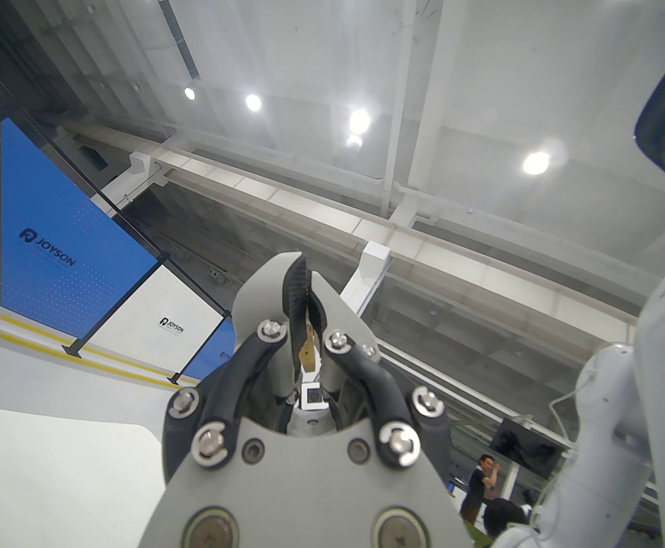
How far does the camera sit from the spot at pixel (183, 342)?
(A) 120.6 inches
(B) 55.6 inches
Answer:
(A)
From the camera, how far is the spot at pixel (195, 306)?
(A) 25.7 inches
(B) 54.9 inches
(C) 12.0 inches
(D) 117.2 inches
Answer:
(D)
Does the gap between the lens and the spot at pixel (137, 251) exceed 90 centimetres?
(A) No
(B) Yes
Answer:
(B)
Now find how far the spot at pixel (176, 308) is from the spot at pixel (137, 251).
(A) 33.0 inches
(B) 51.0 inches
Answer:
(A)
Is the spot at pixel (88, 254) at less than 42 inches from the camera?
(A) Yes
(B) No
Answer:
(B)
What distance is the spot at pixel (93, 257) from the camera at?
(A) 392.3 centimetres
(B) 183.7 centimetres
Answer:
(B)
